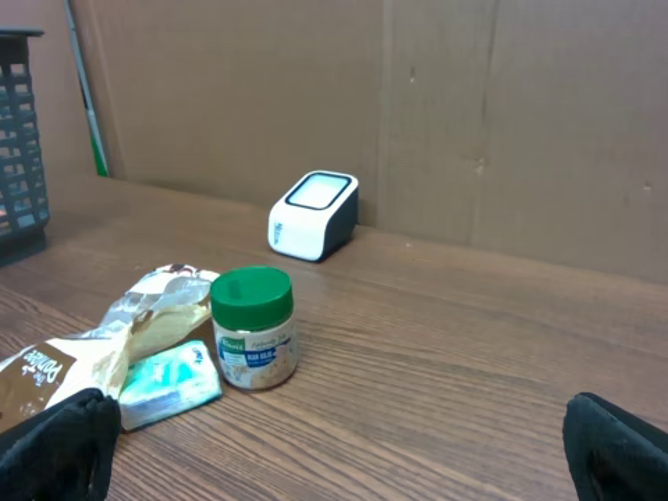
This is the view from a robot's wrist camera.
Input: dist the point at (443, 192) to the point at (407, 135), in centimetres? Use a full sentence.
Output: The estimated distance from the point at (407, 135) to the point at (443, 192) is 10cm.
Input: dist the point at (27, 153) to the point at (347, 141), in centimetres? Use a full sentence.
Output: The estimated distance from the point at (347, 141) to the point at (27, 153) is 43cm.
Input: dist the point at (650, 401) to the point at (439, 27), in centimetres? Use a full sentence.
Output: The estimated distance from the point at (439, 27) to the point at (650, 401) is 47cm.
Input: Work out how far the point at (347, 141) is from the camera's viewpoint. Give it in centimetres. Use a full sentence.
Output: The distance between the lens and the point at (347, 141) is 69cm.
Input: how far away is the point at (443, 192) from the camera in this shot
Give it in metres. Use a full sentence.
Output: The estimated depth of the point at (443, 192) from the camera is 0.64m.
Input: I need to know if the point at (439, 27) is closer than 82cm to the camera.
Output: yes
